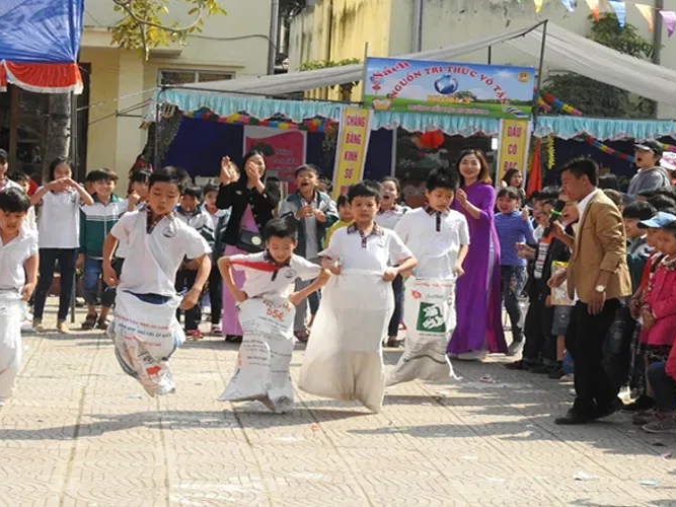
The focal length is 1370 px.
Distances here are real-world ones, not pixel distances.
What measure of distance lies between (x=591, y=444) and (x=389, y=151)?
12.9m

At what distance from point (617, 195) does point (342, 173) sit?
759cm

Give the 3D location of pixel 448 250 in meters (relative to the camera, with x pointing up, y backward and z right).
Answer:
(0.02, -10.50, 0.85)

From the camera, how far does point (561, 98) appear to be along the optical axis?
980 inches

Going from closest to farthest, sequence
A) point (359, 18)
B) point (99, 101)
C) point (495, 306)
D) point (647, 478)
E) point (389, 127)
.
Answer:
point (647, 478), point (495, 306), point (389, 127), point (99, 101), point (359, 18)

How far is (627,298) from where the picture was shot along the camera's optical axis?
33.0 feet

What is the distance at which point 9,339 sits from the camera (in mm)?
8848

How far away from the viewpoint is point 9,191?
8910 mm

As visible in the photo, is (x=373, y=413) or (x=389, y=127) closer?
(x=373, y=413)

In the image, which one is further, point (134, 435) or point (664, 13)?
point (664, 13)

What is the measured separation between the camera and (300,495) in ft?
21.7

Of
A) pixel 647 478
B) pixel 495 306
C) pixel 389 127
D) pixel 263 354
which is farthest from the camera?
pixel 389 127

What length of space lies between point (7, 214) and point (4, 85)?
4.94m

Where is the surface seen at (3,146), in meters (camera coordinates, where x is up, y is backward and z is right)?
(1.89, -24.20, -5.92)

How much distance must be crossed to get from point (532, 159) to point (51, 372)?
33.8 feet

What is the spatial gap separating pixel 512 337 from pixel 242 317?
5828 mm

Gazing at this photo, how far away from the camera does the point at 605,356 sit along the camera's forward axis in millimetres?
9338

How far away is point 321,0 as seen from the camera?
1398 inches

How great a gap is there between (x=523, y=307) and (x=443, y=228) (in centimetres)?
469

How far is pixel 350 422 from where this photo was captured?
28.9 feet

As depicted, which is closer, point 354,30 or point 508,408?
point 508,408

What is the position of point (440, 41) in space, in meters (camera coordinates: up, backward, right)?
(4.04, -26.09, 1.95)

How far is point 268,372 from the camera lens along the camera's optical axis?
346 inches
